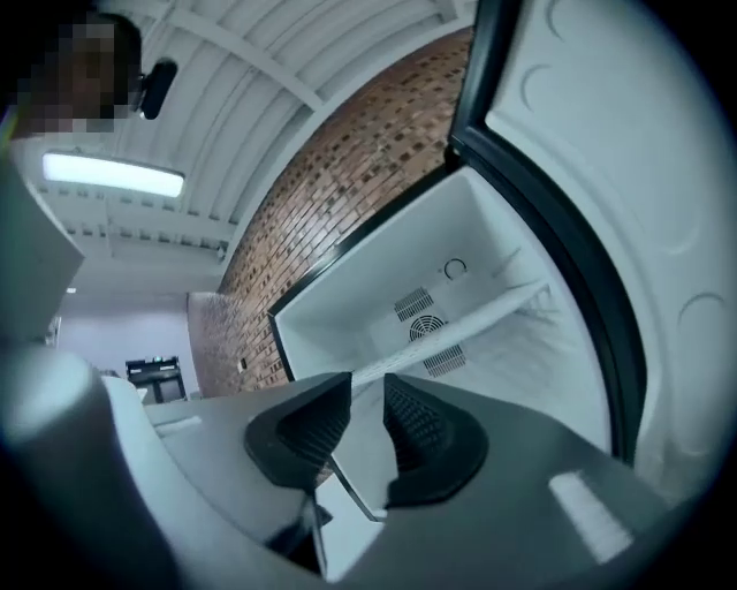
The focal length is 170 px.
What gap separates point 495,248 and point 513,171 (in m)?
0.135

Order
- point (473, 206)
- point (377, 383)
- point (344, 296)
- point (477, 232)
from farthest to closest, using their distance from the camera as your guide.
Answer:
point (377, 383)
point (344, 296)
point (477, 232)
point (473, 206)

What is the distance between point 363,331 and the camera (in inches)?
17.12

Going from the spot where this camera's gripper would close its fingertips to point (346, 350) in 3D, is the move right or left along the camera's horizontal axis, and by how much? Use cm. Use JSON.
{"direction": "left", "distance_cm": 4.6}

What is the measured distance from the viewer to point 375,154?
2.155ft

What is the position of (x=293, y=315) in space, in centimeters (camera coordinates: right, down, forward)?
(-13.6, 4.4, 29.2)

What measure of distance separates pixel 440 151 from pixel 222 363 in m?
2.809

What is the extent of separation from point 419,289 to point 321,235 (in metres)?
0.606

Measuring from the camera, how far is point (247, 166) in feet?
3.912

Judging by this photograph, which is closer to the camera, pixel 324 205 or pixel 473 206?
pixel 473 206

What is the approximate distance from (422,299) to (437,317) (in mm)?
51

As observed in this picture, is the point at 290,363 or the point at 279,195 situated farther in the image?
the point at 279,195

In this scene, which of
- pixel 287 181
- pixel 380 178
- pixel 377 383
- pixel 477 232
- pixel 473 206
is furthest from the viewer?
pixel 287 181

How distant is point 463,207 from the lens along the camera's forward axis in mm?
201

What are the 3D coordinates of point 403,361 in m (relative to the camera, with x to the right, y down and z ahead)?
(0.042, 0.087, 0.201)

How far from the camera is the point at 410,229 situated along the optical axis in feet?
0.725

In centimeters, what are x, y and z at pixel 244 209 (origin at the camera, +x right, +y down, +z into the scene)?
(-135.2, -88.1, 154.3)

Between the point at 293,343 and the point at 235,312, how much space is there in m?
1.575

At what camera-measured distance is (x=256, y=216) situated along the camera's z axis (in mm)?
1227

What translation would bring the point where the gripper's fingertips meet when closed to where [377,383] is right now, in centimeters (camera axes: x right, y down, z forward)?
(2.6, 17.1, 28.3)

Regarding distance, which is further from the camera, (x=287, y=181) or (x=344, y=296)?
(x=287, y=181)

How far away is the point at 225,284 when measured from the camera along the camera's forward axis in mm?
1588

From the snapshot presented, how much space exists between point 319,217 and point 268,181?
85.2 centimetres

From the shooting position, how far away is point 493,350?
29.2cm

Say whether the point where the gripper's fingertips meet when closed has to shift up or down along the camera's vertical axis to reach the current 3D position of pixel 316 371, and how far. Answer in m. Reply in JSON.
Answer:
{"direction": "down", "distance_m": 0.093}

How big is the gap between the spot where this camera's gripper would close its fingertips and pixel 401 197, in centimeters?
19.3

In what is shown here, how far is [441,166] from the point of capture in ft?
0.567
